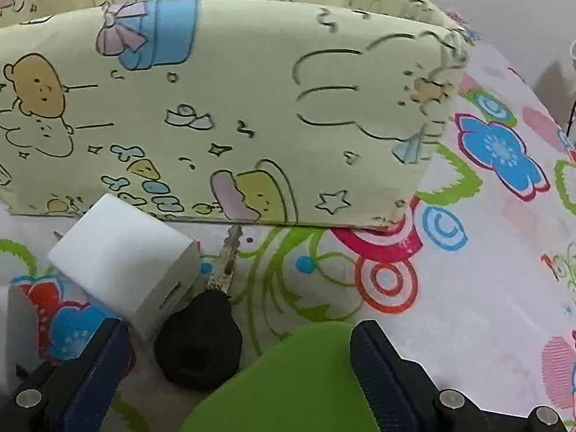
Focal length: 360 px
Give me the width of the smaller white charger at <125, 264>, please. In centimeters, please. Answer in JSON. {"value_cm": 5}
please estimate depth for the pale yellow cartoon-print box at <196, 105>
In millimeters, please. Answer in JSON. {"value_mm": 105}
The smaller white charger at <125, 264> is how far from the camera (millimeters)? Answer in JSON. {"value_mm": 123}
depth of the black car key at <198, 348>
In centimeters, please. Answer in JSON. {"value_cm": 12}
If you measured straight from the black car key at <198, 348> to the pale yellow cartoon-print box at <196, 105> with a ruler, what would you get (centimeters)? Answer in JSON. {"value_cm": 8}
